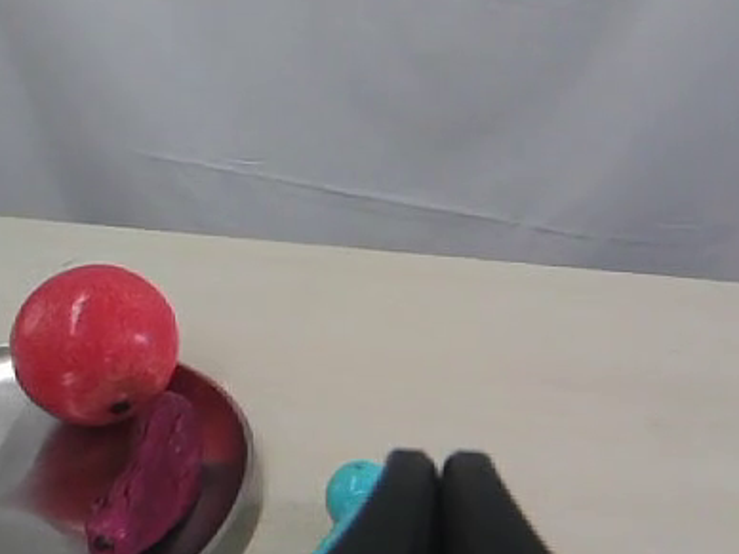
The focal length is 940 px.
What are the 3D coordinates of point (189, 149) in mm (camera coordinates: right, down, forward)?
(-200, -142, 1063)

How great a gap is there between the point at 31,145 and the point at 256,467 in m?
0.714

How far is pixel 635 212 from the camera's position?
1017mm

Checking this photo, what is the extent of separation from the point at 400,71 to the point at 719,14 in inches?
12.75

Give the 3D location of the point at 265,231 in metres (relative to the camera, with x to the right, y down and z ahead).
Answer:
(-0.120, -0.053, 1.099)

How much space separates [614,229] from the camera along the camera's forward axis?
1.031m

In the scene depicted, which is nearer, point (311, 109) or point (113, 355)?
point (113, 355)

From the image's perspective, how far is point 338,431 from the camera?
503 millimetres

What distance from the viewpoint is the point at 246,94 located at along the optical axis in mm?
1030

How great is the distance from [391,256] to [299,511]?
0.300 meters

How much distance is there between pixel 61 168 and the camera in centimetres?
107.8

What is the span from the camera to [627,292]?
2.128ft

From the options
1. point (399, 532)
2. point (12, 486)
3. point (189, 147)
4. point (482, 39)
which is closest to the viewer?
point (399, 532)

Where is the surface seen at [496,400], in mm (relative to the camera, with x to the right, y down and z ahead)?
(72, 70, 527)

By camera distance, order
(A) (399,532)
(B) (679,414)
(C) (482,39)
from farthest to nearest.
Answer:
(C) (482,39), (B) (679,414), (A) (399,532)

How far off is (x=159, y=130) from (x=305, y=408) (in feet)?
2.015

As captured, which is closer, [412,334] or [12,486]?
[12,486]

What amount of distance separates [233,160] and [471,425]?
63.4 cm

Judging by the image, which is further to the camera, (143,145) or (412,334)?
(143,145)

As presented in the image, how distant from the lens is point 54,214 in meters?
1.104

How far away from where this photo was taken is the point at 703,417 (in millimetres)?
508

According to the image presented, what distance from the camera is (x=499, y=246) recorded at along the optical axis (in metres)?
1.068

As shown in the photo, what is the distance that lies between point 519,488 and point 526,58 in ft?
2.039
